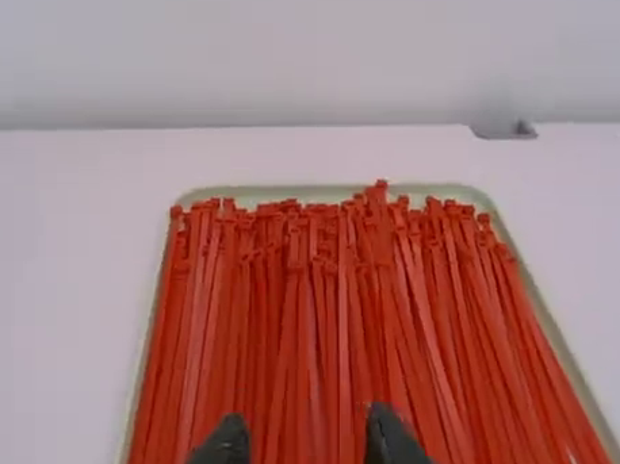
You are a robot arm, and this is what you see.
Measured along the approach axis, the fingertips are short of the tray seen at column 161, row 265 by 10.2 in.
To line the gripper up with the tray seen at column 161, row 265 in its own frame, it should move 4.1 in left and 4.2 in down.
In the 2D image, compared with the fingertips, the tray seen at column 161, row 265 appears higher.
